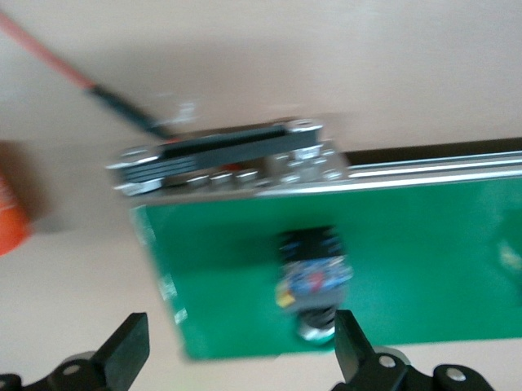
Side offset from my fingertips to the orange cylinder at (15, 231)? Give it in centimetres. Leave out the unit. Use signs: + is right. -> -18.3
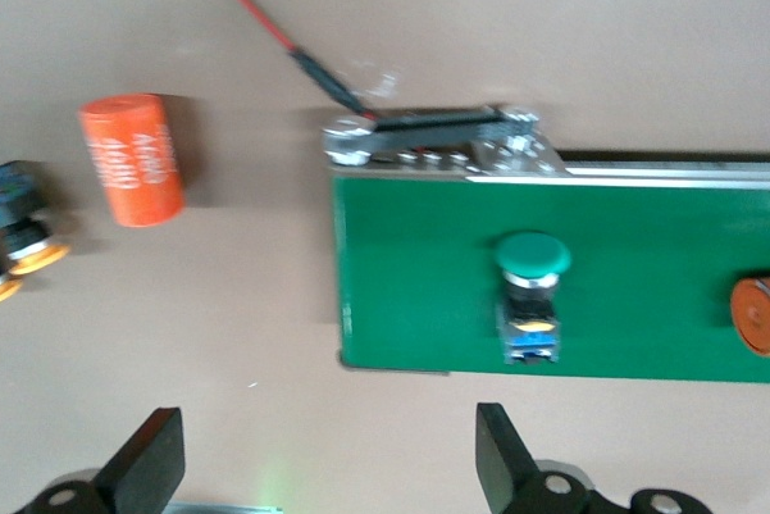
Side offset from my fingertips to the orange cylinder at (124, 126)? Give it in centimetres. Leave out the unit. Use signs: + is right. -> -13.7
